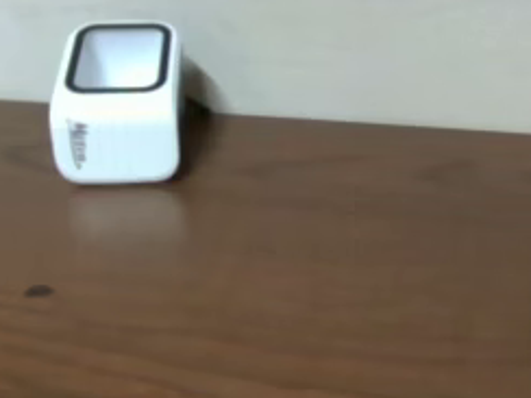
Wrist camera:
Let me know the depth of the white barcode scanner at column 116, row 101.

Approx. 18.8 in

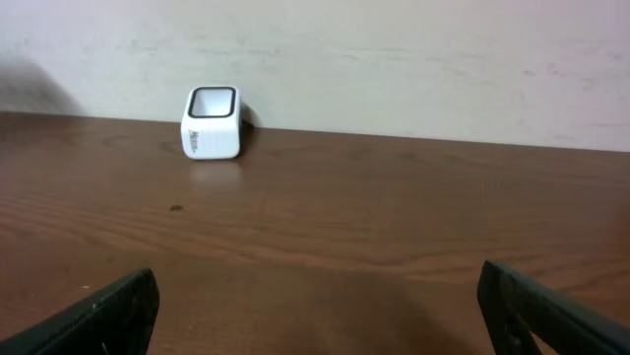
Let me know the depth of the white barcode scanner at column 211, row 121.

Approx. 18.8 in

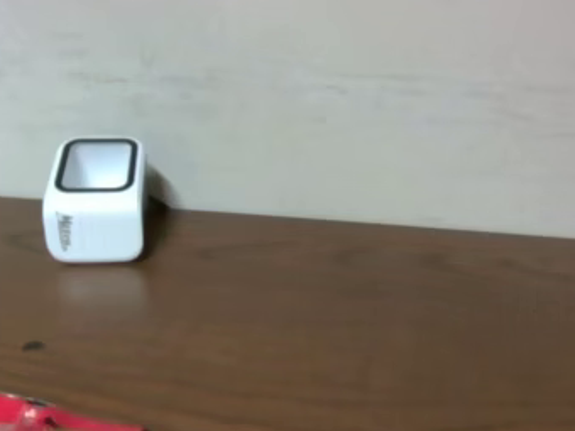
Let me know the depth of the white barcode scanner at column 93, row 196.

Approx. 18.9 in

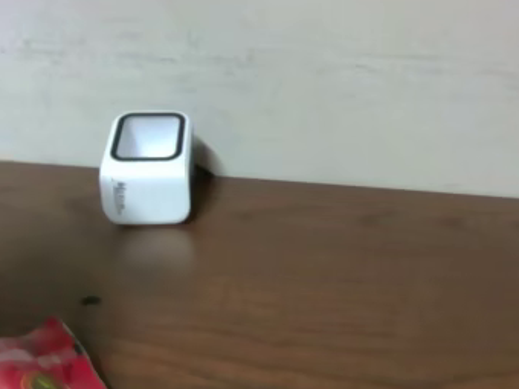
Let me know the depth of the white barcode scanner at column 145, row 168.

Approx. 18.8 in

